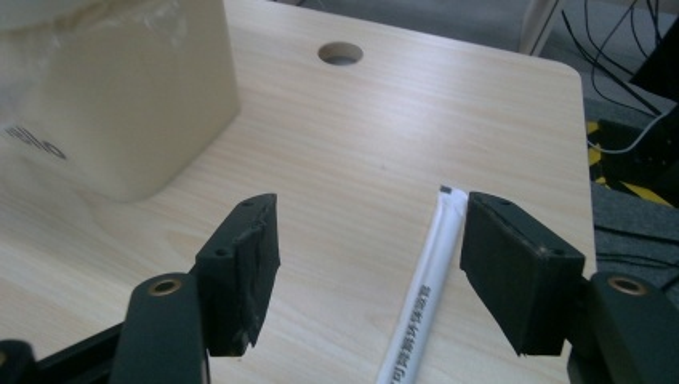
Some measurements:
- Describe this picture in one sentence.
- A robot gripper's two black fingers are held over a pale wooden desk with a slim, white paper-wrapped item printed with dark characters and a cream-coloured container on it.
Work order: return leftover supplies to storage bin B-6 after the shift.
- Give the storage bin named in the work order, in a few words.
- Bin B-6
- Find the depth of pixel (588,100). In centimetres, please.
- That's 144.7 centimetres.
- Report the depth value at pixel (639,268). In centimetres, please.
- 99.4 centimetres, roughly.
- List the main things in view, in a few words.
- Black gripper fingers, slim white wrapped item, cream container, wooden desk, cables
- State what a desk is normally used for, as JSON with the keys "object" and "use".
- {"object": "desk", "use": "working at and holding things"}
- From this vantage point, how far off is the wrapped straw at (425,292)? In centimetres, please.
- Around 20.5 centimetres.
